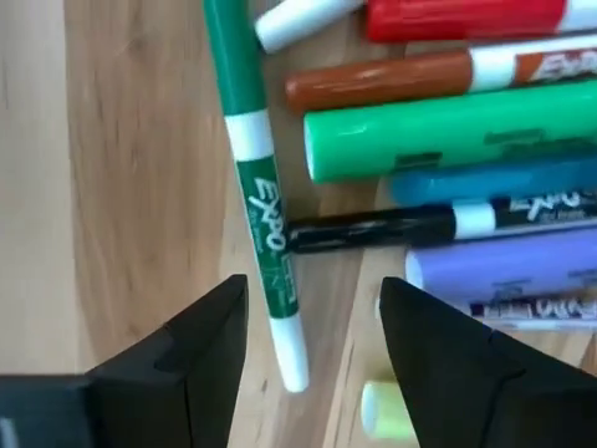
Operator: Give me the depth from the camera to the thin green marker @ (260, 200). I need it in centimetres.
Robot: 10.8 centimetres
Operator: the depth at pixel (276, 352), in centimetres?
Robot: 12.9 centimetres
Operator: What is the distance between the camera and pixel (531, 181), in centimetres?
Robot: 11.1 centimetres
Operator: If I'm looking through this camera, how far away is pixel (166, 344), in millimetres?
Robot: 66 millimetres
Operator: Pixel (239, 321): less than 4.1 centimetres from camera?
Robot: no
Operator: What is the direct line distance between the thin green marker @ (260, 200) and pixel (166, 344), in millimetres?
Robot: 51 millimetres
